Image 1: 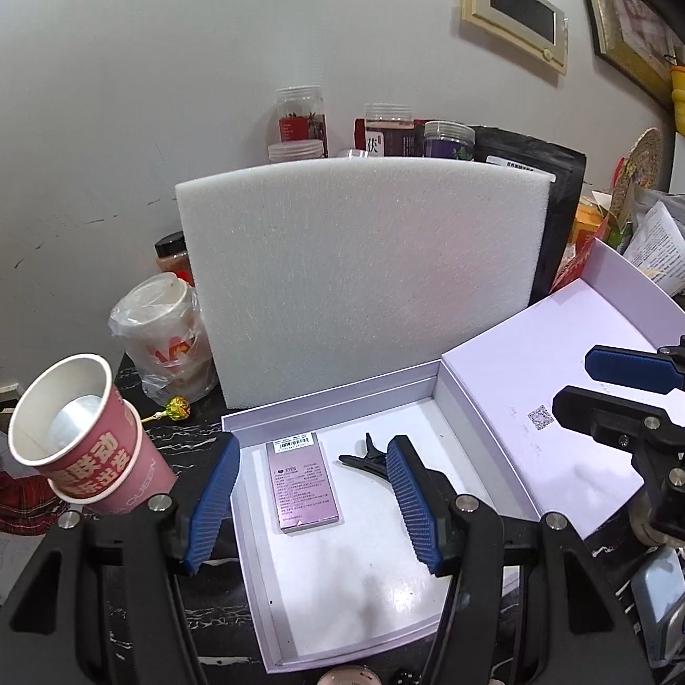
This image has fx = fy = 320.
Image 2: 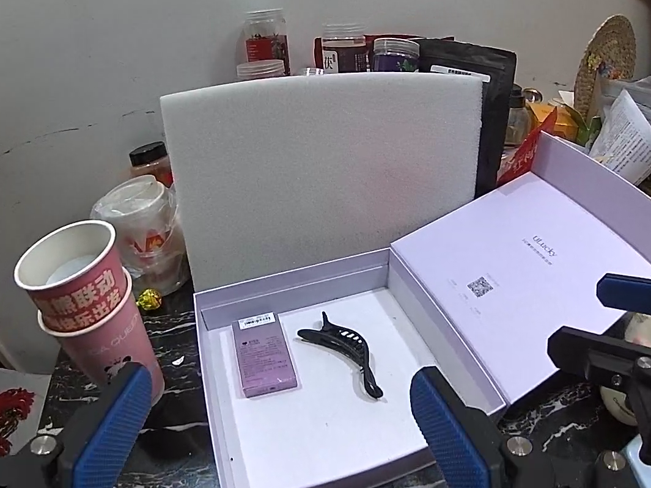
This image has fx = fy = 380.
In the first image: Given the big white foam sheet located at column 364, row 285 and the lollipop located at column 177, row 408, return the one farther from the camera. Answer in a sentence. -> Of the big white foam sheet located at column 364, row 285 and the lollipop located at column 177, row 408, the more remote from the camera is the lollipop.
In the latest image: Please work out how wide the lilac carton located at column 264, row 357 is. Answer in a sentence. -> The width across the lilac carton located at column 264, row 357 works out to 0.051 meters.
